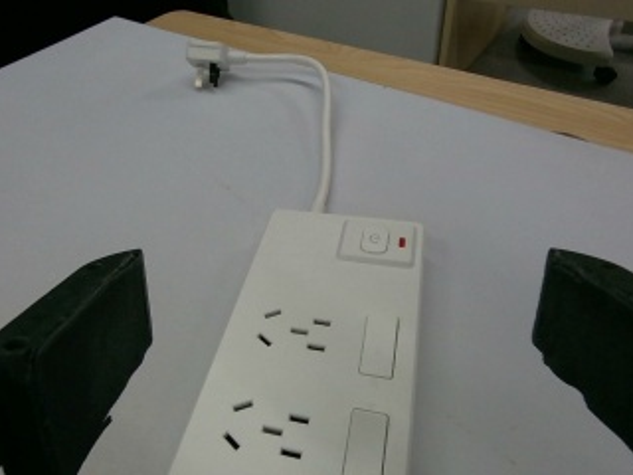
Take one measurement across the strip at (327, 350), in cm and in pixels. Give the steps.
Actual span ≈ 8.3 cm
Endpoints: (222, 341), (415, 359)
Span in pixels = √((415 − 222)² + (359 − 341)²) = 194 px
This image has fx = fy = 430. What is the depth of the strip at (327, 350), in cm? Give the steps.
Distance = focal length × actual span ÷ span in pixels = 430 × 8.3 ÷ 194 = 18.4 cm
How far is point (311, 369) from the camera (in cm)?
17.9
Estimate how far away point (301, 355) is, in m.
0.18
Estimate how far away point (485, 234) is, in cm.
25.2
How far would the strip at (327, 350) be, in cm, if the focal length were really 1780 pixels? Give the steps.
Distance = focal length × actual span ÷ span in pixels = 1780 × 8.3 ÷ 194 = 76.2 cm
